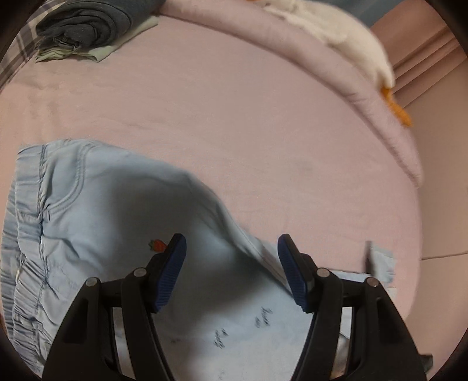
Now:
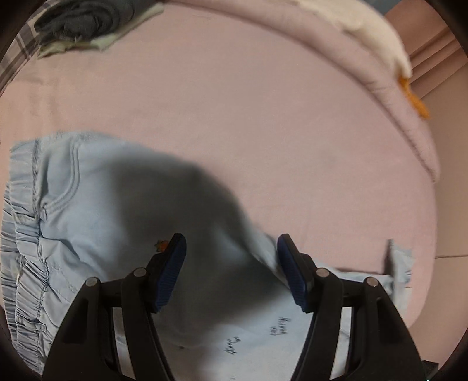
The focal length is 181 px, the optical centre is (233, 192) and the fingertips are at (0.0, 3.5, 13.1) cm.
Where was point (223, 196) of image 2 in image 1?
[211, 201]
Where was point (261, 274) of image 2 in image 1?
[246, 269]
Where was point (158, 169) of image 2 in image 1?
[154, 176]
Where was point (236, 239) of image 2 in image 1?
[225, 239]
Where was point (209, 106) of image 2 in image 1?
[200, 119]
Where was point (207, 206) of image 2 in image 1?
[196, 209]
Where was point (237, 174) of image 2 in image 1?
[222, 182]
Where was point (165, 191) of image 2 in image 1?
[160, 195]
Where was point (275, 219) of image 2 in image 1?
[255, 222]
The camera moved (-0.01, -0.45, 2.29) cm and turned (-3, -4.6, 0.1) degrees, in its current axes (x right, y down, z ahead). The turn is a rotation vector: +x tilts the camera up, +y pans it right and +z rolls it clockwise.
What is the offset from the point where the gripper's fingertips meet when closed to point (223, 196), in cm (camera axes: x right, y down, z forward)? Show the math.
Same point in image 1: (211, 201)
Lens distortion: small
With the camera's turn undone = (211, 201) rotated by (3, 4.6, -0.1) degrees = (226, 192)
Shift in y = 192 - 196 = -4 px, too small to triangulate
Depth by eye ~ 15.8 cm
Right of the camera = (x - centre x) * depth / focal length = (223 - 233) * 15.8 / 181 = -0.9 cm
Down from the camera = (y - centre y) * depth / focal length = (196 - 192) * 15.8 / 181 = 0.3 cm
From the fingertips = (right, down, depth) - fingertips = (-0.9, 0.3, 15.8) - (0.0, 3.5, 13.1) = (-0.9, -3.2, 2.7) cm
Is that point where the fingertips would close? no
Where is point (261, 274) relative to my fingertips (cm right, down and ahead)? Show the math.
Same point in image 1: (246, 269)
Lens distortion: too large to triangulate
Depth by eye ~ 14.2 cm
Right of the camera ~ 2.4 cm
Down from the camera ~ 7.0 cm
From the fingertips = (right, down, depth) - fingertips = (2.4, 7.0, 14.2) - (0.0, 3.5, 13.1) = (2.4, 3.5, 1.1) cm
Is that point where the fingertips would close? no
